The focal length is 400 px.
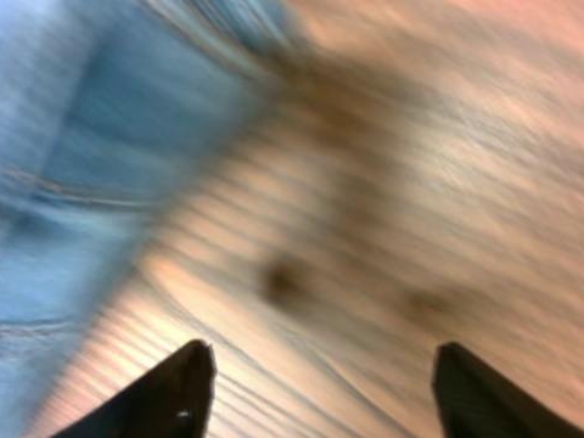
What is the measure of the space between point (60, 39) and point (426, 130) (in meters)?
0.11

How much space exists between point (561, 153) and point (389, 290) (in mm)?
60

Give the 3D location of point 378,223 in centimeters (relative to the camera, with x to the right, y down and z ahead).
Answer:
(2.5, 0.1, 11.1)

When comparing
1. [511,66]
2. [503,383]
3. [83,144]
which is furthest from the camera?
[83,144]

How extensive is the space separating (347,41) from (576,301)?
0.317ft

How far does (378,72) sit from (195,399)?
0.09 metres

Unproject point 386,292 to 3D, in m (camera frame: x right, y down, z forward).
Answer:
(0.028, 0.022, 0.114)

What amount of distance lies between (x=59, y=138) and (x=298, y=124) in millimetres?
73

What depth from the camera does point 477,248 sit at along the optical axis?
0.353 feet

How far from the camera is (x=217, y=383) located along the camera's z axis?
0.13 m

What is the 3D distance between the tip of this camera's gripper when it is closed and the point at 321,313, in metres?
0.02

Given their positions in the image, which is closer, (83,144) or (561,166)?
(561,166)

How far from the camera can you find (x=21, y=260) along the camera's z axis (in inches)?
5.24

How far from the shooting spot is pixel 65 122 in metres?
0.12

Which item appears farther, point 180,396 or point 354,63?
point 354,63

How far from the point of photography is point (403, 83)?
105mm

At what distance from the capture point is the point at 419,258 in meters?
0.11

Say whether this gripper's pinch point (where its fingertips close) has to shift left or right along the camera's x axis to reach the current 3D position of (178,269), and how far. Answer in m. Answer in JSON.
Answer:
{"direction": "left", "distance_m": 0.042}

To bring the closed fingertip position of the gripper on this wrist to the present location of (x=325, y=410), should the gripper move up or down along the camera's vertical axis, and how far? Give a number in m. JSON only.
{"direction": "down", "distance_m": 0.026}

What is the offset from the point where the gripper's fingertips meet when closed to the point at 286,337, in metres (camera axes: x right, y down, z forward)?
(-0.009, 0.002, 0.027)

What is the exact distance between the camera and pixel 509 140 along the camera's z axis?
0.334 feet

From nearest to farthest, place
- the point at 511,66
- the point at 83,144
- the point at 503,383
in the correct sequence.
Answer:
the point at 503,383
the point at 511,66
the point at 83,144

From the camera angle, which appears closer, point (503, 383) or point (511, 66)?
point (503, 383)

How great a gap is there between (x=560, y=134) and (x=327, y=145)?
0.06 metres

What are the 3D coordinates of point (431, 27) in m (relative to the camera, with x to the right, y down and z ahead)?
(0.037, -0.051, 0.101)

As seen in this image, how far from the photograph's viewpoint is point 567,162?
3.94 inches

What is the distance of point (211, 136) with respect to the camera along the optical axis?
11.6 centimetres
